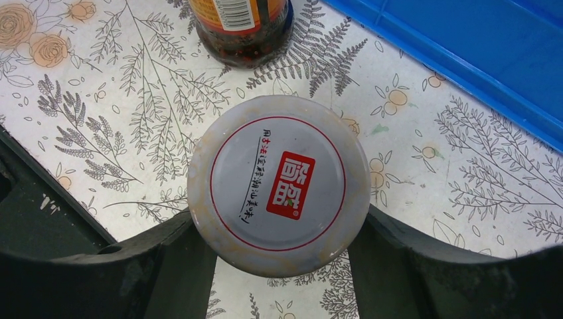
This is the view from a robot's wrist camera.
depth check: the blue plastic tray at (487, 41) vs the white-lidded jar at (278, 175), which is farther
The blue plastic tray, it's more distant.
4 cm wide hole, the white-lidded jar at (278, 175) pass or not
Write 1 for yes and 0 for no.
0
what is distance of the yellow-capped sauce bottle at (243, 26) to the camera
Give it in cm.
16.5 cm or so.
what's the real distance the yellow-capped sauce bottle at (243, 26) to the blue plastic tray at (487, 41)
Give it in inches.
~5.5 in
